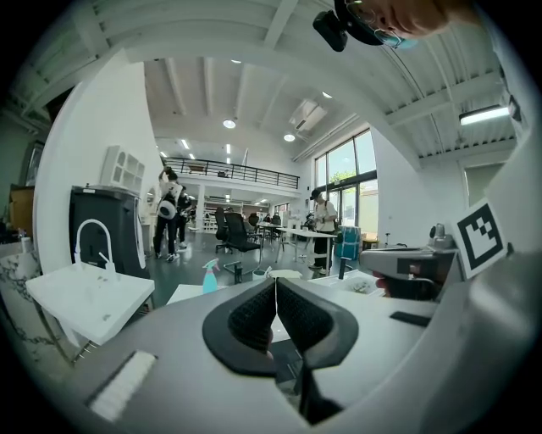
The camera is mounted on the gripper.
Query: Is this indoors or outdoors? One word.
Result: Indoors
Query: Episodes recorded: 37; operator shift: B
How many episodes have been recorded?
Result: 37 episodes
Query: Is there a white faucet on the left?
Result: Yes, a curved white faucet stands by the white sink on the left.
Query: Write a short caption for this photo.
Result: A black two-fingered gripper points across a bright, high-ceilinged room with people in the background.
Query: which is deeper the spray bottle at (209, 278) or the point at (361, 283)
Result: the point at (361, 283)
Query: I want to know how far the spray bottle at (209, 278) is from the point at (361, 283).
Result: 106 centimeters
